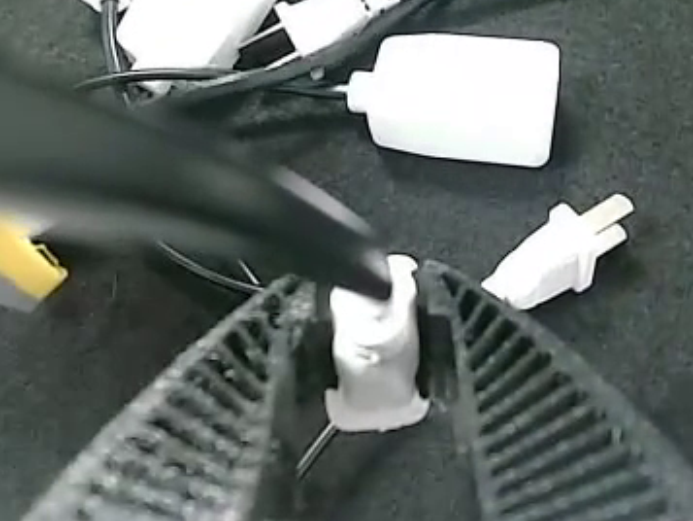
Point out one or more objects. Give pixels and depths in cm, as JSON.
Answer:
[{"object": "small white two-prong plug", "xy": [375, 364], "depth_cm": 12.2}, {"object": "white outlet block", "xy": [459, 100], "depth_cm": 21.8}]

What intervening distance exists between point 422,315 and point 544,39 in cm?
15.0

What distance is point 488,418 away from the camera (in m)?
0.100

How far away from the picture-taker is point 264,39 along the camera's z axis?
25.4 cm

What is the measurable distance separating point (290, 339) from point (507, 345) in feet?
0.090

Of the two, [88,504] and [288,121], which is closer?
[88,504]

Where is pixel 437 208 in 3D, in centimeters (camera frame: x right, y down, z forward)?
(2.4, -1.3, 22.9)

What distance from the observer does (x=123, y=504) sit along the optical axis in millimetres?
90

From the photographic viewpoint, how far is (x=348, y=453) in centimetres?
20.6

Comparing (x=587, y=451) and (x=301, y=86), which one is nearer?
(x=587, y=451)

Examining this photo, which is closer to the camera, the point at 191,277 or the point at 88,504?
the point at 88,504

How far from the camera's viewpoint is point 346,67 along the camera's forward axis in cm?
25.2

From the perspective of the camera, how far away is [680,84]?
23.3cm

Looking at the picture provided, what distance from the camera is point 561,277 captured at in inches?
7.98

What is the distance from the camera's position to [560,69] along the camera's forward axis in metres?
0.242

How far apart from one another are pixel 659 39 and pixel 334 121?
0.096 m

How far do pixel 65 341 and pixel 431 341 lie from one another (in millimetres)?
136

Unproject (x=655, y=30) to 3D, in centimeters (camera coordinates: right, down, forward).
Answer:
(8.9, -6.6, 24.2)
